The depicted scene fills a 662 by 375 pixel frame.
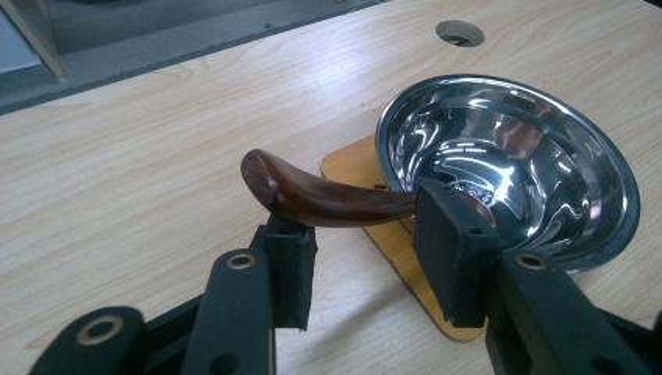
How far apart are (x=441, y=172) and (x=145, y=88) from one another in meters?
0.238

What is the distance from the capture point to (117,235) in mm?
198

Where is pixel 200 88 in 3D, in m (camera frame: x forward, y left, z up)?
(0.275, 0.107, 0.080)

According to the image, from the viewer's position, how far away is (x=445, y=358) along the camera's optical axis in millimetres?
167

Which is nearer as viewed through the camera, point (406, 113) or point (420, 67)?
point (406, 113)

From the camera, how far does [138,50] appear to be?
1263 mm

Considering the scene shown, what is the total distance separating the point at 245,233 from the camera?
0.202m

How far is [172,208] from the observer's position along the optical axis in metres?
0.209

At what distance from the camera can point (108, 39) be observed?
4.254 ft

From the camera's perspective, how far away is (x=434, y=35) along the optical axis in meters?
0.336

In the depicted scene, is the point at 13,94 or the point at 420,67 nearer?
the point at 420,67

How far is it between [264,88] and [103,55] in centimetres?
130.7

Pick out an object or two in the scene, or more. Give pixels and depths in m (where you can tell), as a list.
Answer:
- bowl (517, 164): 0.214 m
- dark wooden spoon (328, 194)
- thin wooden coaster (367, 175): 0.227 m

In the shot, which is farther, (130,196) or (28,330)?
(130,196)

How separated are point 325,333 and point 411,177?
0.330 feet

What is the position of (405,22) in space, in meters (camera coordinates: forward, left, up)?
(0.347, -0.075, 0.169)

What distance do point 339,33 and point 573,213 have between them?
0.253 metres

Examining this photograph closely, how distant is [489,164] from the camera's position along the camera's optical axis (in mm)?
219
